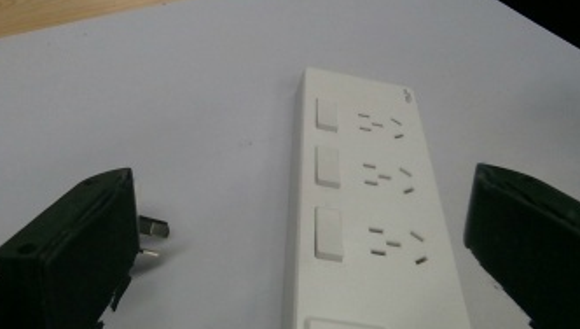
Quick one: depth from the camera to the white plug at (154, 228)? approximately 17.7 centimeters
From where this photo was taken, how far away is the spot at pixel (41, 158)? approximately 21.0 centimeters
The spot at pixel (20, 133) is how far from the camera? approximately 21.6 centimeters
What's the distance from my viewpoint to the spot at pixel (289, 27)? approximately 35.4 centimeters
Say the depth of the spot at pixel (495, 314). approximately 21.9 centimeters
